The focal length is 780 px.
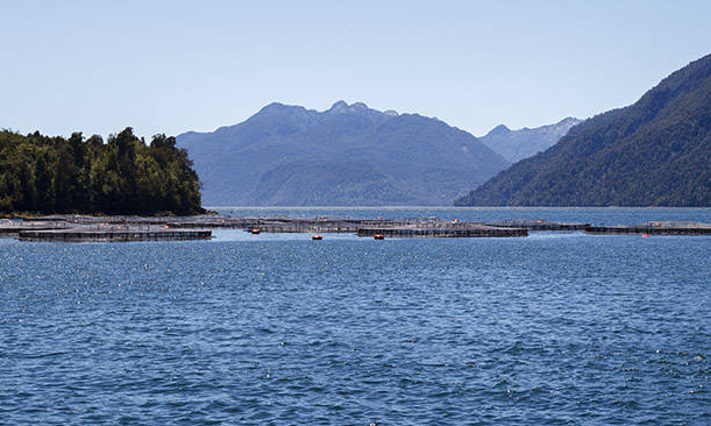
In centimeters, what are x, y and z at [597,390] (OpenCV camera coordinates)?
(1144, 842, 3786)

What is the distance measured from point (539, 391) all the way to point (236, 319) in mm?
28817

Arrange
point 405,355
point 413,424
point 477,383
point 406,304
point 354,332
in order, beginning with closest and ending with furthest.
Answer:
point 413,424
point 477,383
point 405,355
point 354,332
point 406,304

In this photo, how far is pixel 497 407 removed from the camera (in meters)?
34.3

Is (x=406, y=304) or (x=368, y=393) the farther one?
(x=406, y=304)

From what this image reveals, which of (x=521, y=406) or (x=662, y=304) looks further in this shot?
(x=662, y=304)

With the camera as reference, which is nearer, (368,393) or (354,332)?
(368,393)

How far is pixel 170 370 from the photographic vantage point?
40.9 meters

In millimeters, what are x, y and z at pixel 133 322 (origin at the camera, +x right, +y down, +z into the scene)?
(-16639, 8262, 57652)

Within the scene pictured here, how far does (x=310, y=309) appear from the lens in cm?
6679

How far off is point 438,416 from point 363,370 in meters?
9.37

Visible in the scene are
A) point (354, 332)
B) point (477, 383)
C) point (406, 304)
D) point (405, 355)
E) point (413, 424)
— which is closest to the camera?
point (413, 424)

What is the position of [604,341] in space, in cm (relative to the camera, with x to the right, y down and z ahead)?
(1604, 831, 5151)

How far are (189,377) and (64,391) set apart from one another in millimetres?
6217

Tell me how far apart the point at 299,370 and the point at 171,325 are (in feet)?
60.8

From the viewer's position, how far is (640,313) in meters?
65.5

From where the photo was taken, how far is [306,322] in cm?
5870

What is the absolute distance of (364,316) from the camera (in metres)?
62.7

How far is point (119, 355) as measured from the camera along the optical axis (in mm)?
44885

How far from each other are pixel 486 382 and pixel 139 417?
17.1 meters

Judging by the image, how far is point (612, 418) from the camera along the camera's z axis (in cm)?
3305

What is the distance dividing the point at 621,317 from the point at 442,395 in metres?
31.6

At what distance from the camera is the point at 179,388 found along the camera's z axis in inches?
1464
